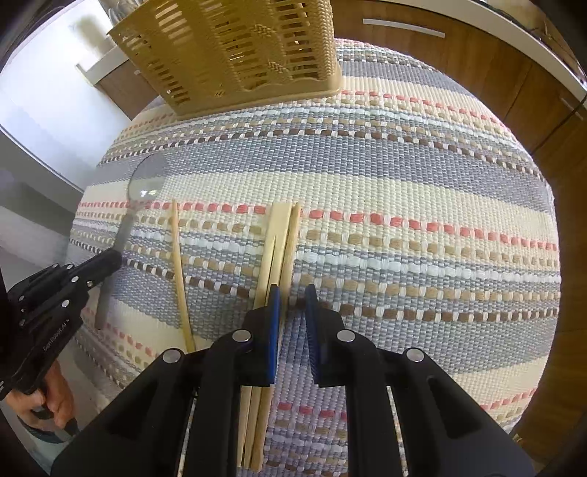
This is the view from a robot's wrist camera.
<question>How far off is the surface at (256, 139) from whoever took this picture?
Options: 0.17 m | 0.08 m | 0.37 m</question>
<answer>0.17 m</answer>
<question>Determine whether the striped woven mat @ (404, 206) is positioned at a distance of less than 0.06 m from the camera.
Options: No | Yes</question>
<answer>No</answer>
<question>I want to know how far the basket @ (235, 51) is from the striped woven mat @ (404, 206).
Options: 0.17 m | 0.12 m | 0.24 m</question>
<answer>0.17 m</answer>
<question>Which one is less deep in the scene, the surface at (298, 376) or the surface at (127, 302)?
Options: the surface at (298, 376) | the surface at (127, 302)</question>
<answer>the surface at (298, 376)</answer>
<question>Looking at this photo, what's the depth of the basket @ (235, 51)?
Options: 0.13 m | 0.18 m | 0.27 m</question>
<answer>0.13 m</answer>
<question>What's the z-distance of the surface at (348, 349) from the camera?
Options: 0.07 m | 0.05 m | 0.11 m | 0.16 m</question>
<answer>0.07 m</answer>
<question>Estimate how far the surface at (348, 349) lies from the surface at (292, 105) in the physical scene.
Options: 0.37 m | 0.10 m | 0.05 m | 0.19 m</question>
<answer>0.19 m</answer>
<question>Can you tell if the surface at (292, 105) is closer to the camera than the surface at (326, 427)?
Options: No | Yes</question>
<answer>No</answer>
